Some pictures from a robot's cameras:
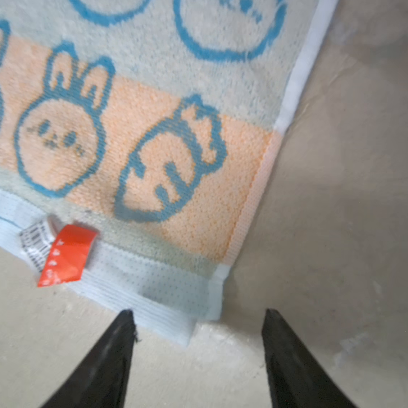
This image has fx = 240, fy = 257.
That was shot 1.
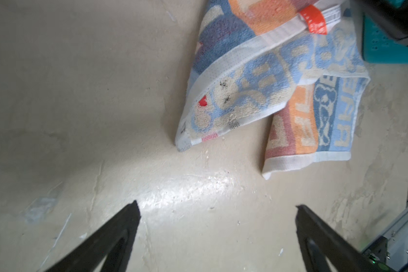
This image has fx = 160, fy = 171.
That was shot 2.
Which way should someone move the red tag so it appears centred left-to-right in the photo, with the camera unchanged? Left
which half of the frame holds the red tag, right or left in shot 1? Left
